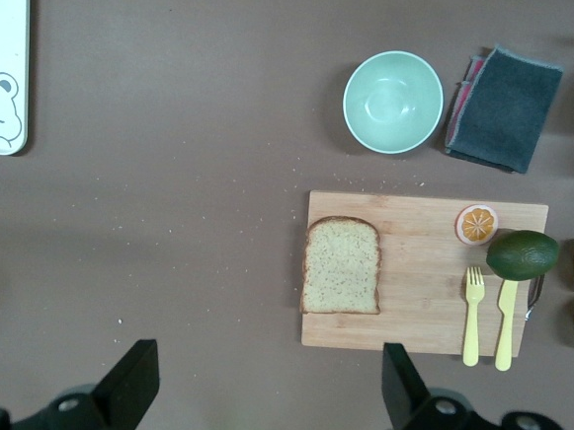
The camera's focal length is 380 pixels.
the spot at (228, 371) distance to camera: 612 millimetres.
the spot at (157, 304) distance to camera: 593 millimetres.
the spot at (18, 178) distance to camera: 561 millimetres.
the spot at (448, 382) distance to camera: 590 millimetres.
